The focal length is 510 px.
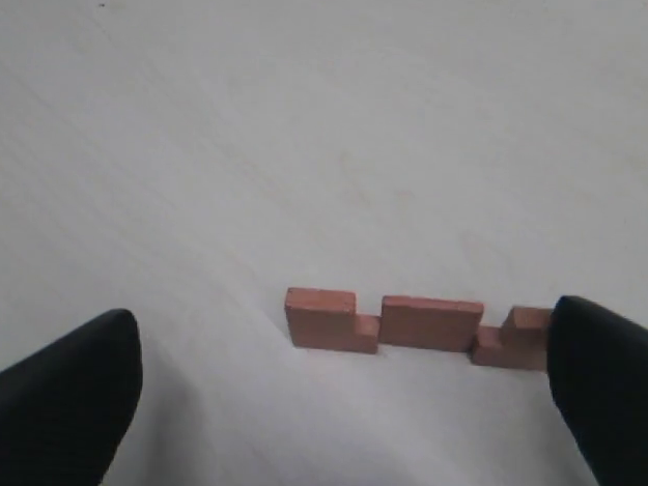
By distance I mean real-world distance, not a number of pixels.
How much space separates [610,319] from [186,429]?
109 millimetres

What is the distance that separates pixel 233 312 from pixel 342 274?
0.119ft

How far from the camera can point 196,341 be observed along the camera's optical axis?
0.511 feet

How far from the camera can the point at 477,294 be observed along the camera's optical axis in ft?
0.53

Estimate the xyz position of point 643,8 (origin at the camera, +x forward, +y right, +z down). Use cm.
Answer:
(22.6, 14.3, -10.5)

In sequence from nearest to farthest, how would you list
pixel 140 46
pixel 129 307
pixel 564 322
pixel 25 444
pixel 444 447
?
pixel 25 444 < pixel 564 322 < pixel 444 447 < pixel 129 307 < pixel 140 46

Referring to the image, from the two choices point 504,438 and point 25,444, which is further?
point 504,438

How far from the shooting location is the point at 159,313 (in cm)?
16.1

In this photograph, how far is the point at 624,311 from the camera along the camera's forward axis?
6.14 inches

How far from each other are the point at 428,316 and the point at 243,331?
0.190 ft

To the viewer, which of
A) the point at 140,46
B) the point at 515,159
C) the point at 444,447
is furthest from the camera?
the point at 140,46

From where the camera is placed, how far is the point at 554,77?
20.6 cm

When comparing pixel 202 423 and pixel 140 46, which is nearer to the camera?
pixel 202 423

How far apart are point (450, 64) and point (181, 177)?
0.12 meters

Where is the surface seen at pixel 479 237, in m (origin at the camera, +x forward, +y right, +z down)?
(0.170, 0.052, -0.002)

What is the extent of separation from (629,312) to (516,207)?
4.6 centimetres

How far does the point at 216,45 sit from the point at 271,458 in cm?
17.1

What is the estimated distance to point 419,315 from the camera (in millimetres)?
131

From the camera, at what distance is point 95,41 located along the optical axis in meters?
0.23

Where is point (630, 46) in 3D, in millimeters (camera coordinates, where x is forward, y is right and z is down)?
(214, 129, -83)

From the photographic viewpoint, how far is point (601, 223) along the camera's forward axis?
0.17 m

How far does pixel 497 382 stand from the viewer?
0.480 ft
